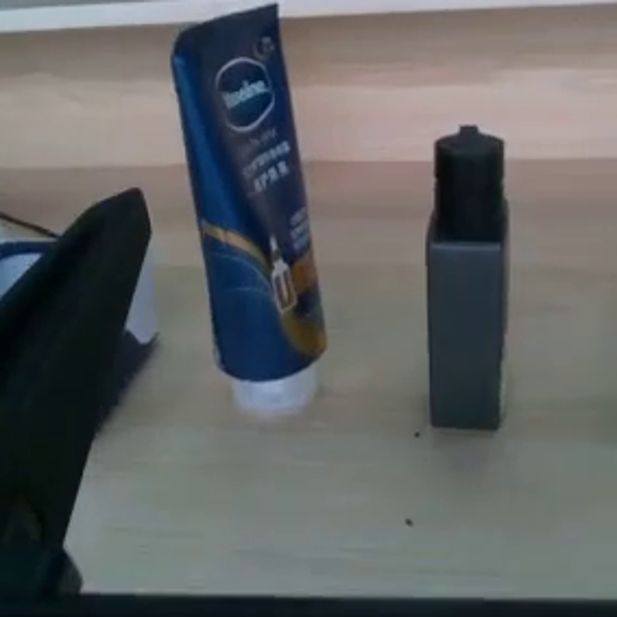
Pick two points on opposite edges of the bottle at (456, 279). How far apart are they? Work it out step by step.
Real size ≈ 3.7 cm
Endpoints: (428, 279), (506, 279)
Size in pixels = 506 − 428 = 78 px
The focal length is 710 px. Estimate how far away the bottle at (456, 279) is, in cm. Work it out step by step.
Distance = focal length × real size / size in pixels = 710 × 3.7 / 78 = 33.7 cm
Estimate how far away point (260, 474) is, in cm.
38.4
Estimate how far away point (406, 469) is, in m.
0.38
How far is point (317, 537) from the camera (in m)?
0.34
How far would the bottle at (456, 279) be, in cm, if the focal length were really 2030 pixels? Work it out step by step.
Distance = focal length × real size / size in pixels = 2030 × 3.7 / 78 = 96.3 cm
